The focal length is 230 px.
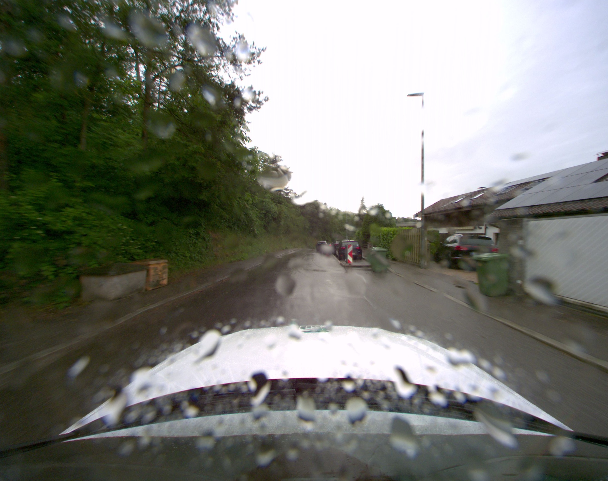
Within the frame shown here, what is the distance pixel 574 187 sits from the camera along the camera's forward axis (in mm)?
11266

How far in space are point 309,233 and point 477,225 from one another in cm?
5294

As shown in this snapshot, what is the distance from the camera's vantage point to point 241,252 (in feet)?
54.7

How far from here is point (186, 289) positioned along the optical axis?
6.86m

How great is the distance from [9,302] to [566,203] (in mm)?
18796

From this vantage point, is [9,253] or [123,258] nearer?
[9,253]

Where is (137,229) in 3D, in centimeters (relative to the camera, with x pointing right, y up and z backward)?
(-556, 31, -739)

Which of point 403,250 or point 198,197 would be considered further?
point 403,250

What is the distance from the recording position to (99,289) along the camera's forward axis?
5297 millimetres

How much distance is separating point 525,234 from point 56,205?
1136cm

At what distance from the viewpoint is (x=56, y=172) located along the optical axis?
6.50m

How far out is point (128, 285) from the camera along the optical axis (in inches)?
226

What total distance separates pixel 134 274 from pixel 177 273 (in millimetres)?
3345

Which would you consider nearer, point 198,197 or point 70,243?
point 70,243

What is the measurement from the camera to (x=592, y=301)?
4269mm

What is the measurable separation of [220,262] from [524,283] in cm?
1280

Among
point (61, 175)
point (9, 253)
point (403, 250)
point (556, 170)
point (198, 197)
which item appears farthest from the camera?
point (556, 170)

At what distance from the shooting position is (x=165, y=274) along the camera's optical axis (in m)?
7.13

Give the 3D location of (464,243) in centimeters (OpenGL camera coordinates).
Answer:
(711, -22, -1034)

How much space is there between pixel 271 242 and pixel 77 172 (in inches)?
794

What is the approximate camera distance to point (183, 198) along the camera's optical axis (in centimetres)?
1206

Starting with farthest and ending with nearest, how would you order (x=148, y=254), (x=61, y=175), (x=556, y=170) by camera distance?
(x=556, y=170) > (x=148, y=254) > (x=61, y=175)

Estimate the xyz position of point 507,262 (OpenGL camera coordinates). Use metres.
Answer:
(5.15, -0.60, -5.90)
